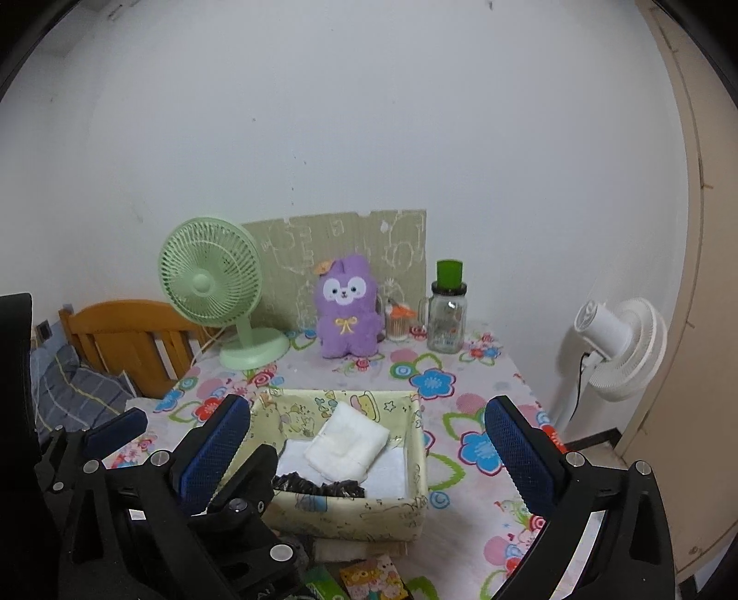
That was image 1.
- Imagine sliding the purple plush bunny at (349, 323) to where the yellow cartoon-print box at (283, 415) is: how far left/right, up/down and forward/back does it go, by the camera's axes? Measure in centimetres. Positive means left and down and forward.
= (7.6, 11.5, -21.5)
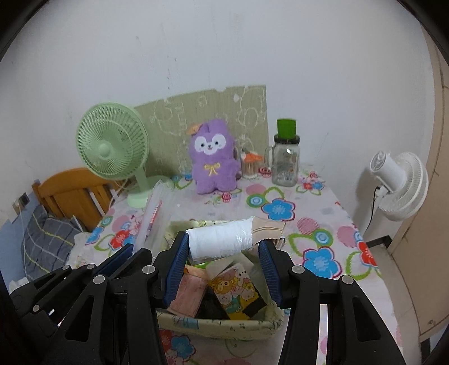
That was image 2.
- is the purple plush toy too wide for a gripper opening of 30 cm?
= no
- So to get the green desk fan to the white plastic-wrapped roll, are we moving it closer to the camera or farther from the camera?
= closer
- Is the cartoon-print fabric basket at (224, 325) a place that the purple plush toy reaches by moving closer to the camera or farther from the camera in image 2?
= closer
